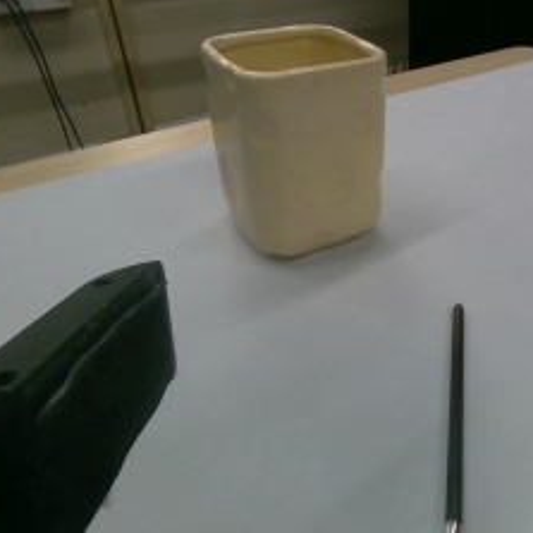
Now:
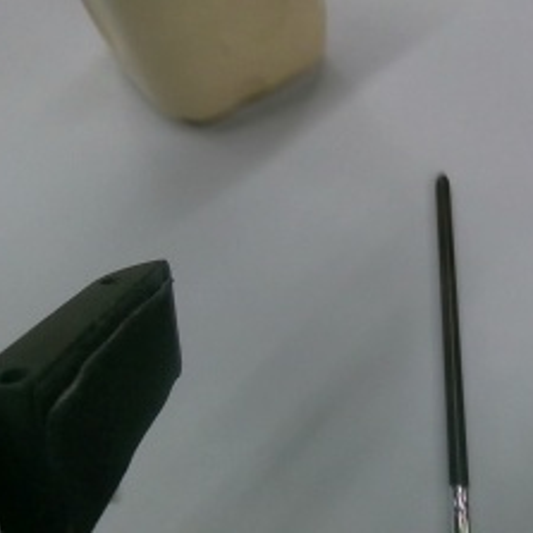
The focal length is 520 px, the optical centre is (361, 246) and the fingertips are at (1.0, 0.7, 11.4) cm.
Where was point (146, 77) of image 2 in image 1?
[253, 220]
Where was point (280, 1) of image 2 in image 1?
[350, 179]
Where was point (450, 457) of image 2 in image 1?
[448, 500]
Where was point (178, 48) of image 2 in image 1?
[279, 198]
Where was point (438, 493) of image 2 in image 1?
[436, 526]
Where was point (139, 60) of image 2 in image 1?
[251, 207]
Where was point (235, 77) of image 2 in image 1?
[312, 228]
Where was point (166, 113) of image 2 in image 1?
[259, 250]
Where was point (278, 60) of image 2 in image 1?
[343, 223]
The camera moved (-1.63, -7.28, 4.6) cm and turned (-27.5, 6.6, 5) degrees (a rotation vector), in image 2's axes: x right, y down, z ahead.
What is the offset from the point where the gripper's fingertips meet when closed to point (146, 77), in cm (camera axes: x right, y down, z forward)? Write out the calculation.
Match in image 1: (253, 220)
Lens distortion: small
Corrected for the turn = (253, 220) rotated by (27.5, -6.6, -5) degrees = (151, -49)
Shift in y = -49 - 77 = -126 px
Pixels from centre = -49 - 246 = -295 px
Depth = (focal length × move down - pixels from centre × move ahead) / shift = (520 × (-7.28) - (-295) × 4.6) / (-126) = (-3785.6 - (-1357)) / (-126) = -2428.6 / (-126) = 19.3 cm
Right of the camera = (x - centre x) × depth / focal length = (146 - 361) × 19.3 / 520 = -8.0 cm
Down from the camera = (y - centre y) × depth / focal length = (77 - 246) × 19.3 / 520 = -6.3 cm
From the fingertips = (right, down, depth) - fingertips = (-8.0, -6.3, 19.3) - (1.0, 0.7, 11.4) = (-9.0, -7.0, 7.9) cm
Between the fingers? no
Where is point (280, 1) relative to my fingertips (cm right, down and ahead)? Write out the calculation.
Match in image 1: (350, 179)
Lens distortion: small
Corrected for the turn = (350, 179) rotated by (27.5, -6.6, -5) degrees = (260, -114)
Shift in y = -114 - 1 = -115 px
Pixels from centre = -114 - 246 = -360 px
Depth = (focal length × move down - pixels from centre × move ahead) / shift = (520 × (-7.28) - (-360) × 4.6) / (-115) = (-3785.6 - (-1656)) / (-115) = -2129.6 / (-115) = 18.5 cm
Right of the camera = (x - centre x) × depth / focal length = (280 - 361) × 18.5 / 520 = -2.9 cm
Down from the camera = (y - centre y) × depth / focal length = (1 - 246) × 18.5 / 520 = -8.7 cm
From the fingertips = (right, down, depth) - fingertips = (-2.9, -8.7, 18.5) - (1.0, 0.7, 11.4) = (-3.9, -9.4, 7.1) cm
Between the fingers? no
